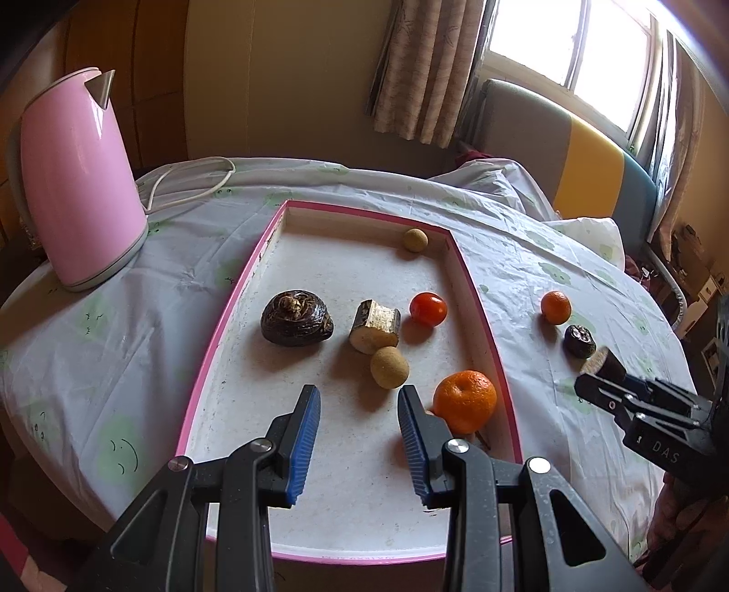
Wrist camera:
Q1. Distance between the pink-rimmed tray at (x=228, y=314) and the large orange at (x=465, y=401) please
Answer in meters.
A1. 0.156m

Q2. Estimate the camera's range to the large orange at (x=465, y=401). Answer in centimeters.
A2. 14.9cm

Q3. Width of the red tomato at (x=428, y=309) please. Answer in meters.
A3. 0.030m

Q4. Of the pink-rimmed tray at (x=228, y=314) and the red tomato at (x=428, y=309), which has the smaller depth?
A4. the pink-rimmed tray

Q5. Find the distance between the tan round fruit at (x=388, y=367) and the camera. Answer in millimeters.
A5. 169mm

